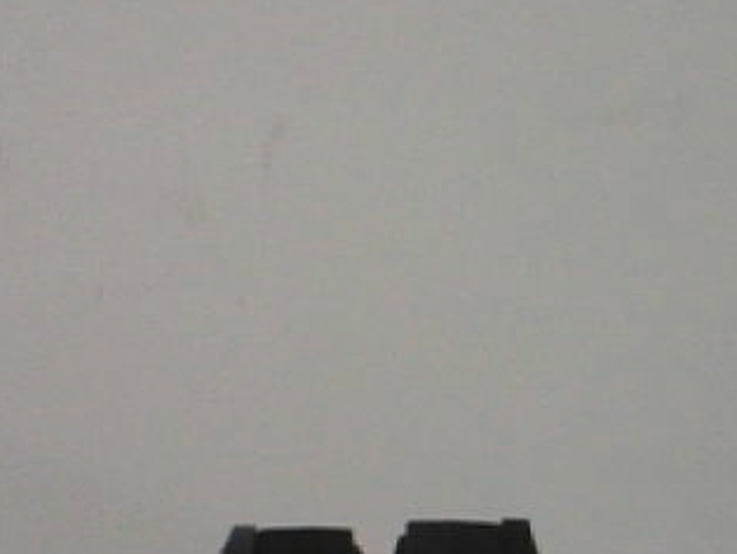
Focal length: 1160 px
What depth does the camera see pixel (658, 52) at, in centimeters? 77.7
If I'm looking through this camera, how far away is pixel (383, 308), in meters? 0.745
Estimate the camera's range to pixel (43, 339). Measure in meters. 0.719
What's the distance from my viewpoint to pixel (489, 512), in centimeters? 73.1
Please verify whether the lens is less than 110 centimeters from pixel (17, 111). yep
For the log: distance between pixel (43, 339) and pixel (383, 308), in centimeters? 21.5
